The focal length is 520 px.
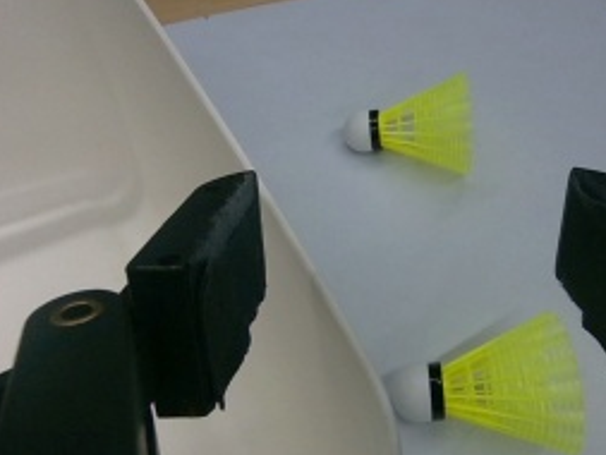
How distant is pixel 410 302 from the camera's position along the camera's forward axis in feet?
0.929

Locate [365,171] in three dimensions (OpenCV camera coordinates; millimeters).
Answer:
(41, -37, 338)

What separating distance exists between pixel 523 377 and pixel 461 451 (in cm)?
5.2

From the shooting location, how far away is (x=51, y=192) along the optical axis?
29.8 centimetres

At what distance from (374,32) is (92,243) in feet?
0.918

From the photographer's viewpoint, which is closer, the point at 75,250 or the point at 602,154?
the point at 75,250

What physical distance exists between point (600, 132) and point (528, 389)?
0.859 feet

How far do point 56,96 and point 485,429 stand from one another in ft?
0.865

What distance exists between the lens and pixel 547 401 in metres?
0.210

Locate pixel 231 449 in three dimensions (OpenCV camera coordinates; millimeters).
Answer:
(-30, 96, 230)

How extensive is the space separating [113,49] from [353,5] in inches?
10.98

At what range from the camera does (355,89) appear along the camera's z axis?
0.384 m

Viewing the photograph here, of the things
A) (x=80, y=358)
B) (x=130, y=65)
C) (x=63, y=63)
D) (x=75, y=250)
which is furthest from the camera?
(x=75, y=250)

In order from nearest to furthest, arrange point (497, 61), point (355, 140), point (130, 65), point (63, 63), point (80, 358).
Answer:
point (80, 358) → point (130, 65) → point (63, 63) → point (355, 140) → point (497, 61)

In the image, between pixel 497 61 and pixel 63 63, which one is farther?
pixel 497 61

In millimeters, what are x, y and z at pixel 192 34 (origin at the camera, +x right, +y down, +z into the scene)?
(-81, -144, 404)

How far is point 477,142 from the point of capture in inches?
14.25

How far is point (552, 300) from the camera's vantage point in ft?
0.951

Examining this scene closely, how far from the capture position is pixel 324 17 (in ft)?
1.425

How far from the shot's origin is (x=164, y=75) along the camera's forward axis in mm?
173

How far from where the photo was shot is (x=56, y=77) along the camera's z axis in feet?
0.856

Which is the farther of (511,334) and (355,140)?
(355,140)

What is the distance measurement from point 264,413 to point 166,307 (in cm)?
17.4
